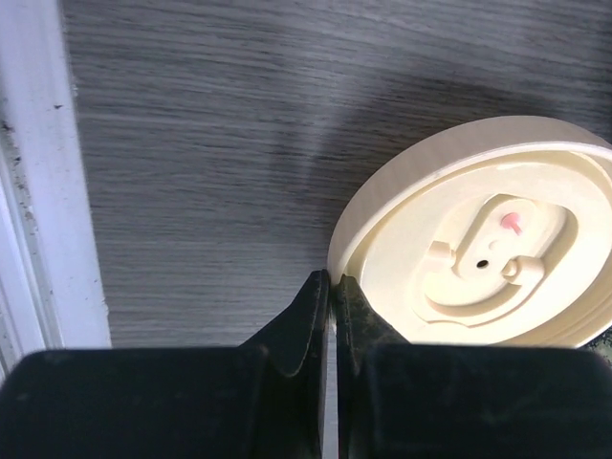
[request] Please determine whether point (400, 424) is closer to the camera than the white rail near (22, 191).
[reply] yes
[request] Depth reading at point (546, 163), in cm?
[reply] 11.8
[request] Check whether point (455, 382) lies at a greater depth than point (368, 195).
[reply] no
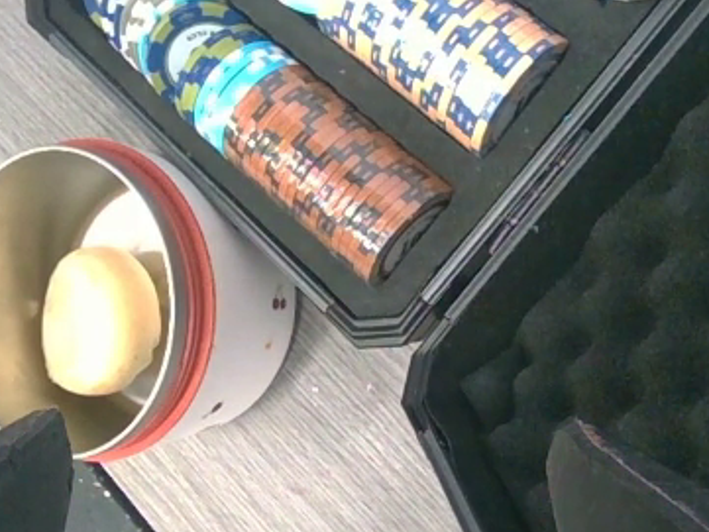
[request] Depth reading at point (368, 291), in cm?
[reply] 27.0
